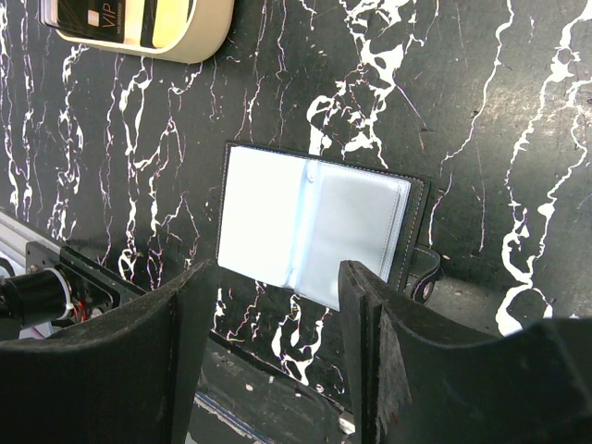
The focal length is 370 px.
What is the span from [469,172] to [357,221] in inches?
2.87

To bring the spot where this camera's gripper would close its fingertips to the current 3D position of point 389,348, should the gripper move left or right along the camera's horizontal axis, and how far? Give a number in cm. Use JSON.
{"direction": "right", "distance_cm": 2.8}

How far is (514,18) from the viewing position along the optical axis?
186 mm

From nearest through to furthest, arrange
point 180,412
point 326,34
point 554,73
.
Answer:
point 180,412, point 554,73, point 326,34

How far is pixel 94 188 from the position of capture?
1.310 ft

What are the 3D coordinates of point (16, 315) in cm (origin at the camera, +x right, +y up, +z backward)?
(-29.4, -9.5, -37.7)

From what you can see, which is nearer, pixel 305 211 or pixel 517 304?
pixel 517 304

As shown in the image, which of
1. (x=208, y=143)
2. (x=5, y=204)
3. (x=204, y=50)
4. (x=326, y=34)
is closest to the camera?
(x=326, y=34)

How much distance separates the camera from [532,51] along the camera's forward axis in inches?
7.24

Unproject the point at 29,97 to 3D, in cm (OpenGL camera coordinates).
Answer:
(-33.2, 15.9, -44.6)

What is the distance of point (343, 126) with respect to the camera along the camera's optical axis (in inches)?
9.51

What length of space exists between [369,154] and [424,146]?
34 millimetres

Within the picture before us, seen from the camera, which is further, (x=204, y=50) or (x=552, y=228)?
(x=204, y=50)

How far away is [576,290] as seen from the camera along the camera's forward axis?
0.615 feet

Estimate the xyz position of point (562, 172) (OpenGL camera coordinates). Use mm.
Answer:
(136, 27, -184)

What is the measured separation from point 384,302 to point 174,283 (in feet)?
0.205

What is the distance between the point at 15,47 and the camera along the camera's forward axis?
0.447 m

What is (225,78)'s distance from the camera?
0.287m

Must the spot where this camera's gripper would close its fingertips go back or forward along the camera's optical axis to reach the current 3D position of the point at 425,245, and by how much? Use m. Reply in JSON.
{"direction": "forward", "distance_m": 0.075}

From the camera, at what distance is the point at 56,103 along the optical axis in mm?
416

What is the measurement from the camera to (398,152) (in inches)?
8.88

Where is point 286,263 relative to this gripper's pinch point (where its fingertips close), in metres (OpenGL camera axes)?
(0.000, -0.011, -0.119)

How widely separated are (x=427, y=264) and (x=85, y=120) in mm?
379

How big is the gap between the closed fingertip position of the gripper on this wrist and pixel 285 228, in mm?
116

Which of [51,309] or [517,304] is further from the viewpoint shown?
[51,309]

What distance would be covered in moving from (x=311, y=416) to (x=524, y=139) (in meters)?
0.247

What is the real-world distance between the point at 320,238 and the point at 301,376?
0.116 meters
